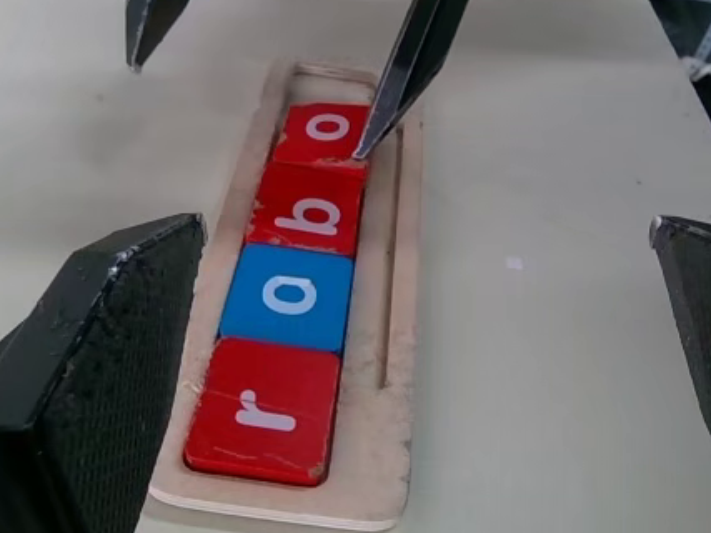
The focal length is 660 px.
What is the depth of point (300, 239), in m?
0.190
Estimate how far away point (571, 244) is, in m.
0.216
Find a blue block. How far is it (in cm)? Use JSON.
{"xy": [290, 295], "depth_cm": 17.6}
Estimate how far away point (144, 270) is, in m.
0.080
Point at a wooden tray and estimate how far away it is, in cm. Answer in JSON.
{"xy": [363, 492], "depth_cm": 14.8}
